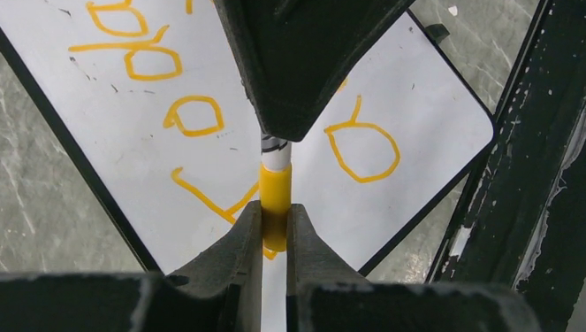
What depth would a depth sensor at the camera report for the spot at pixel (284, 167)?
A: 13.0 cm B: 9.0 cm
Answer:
A
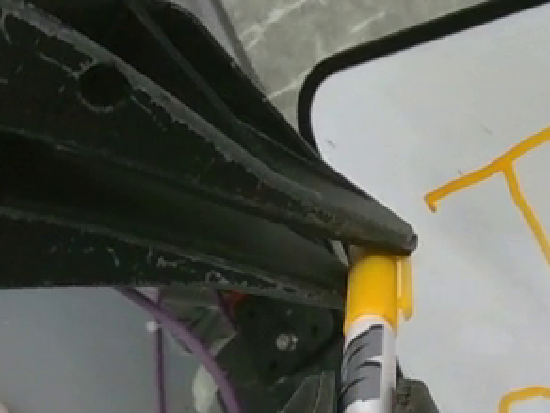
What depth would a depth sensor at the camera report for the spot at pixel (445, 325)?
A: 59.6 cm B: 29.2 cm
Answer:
B
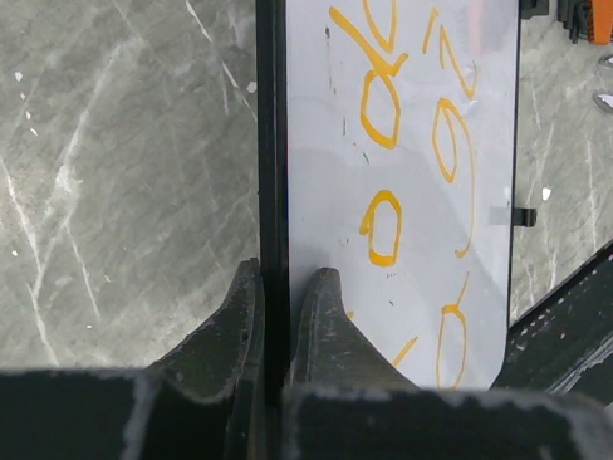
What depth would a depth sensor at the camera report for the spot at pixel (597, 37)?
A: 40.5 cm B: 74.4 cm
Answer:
A
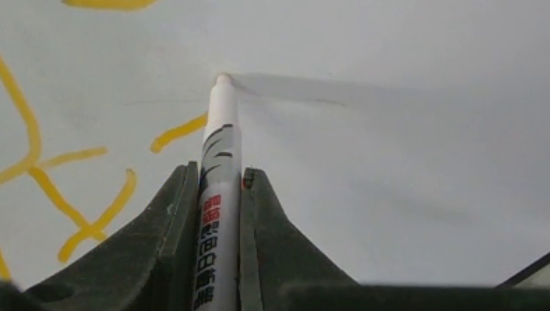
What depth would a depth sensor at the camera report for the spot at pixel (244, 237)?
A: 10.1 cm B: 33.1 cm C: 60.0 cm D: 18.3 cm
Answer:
A
